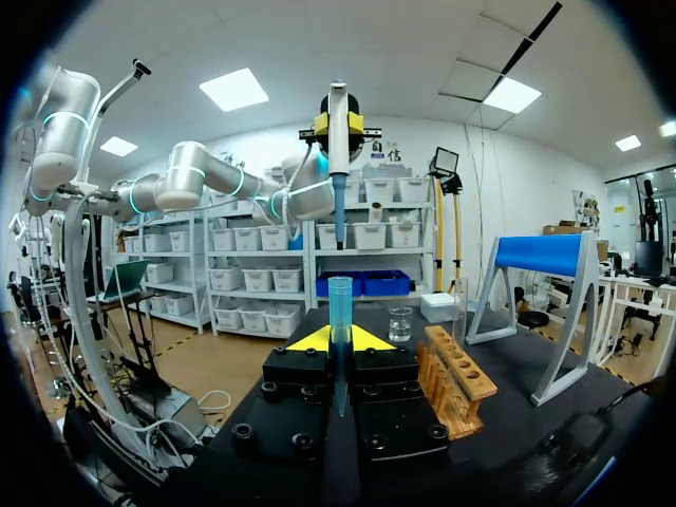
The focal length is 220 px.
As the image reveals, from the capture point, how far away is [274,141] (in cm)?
259.6

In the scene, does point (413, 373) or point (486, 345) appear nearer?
point (413, 373)

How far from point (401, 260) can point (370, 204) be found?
0.87 m

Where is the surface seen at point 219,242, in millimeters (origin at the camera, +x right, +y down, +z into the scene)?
(-1338, -55, 2156)

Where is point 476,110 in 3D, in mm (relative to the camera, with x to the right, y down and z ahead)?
(1676, -1713, 2019)

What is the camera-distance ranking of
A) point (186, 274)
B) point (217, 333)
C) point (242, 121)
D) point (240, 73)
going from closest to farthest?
point (240, 73)
point (217, 333)
point (242, 121)
point (186, 274)

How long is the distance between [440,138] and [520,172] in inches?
53.54

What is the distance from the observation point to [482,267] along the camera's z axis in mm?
2401

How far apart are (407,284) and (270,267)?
1524 millimetres

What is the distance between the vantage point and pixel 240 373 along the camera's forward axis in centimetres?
145.1

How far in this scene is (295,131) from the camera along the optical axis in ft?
8.45

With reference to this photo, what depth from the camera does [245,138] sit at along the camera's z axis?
2629 mm

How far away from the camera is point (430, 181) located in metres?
1.95

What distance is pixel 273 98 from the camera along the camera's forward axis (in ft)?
6.57

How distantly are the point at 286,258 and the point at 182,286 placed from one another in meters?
1.42

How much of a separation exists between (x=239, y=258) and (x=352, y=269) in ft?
4.59

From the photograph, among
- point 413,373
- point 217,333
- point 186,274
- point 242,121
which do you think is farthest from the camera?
point 186,274

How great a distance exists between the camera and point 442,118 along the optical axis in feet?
7.85

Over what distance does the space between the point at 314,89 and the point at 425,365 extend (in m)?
2.49

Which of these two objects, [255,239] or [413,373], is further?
[255,239]

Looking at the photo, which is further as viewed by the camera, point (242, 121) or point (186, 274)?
point (186, 274)

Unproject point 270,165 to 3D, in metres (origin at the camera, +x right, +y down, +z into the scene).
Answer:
(-0.910, -1.042, 2.594)

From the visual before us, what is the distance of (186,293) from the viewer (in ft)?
8.32
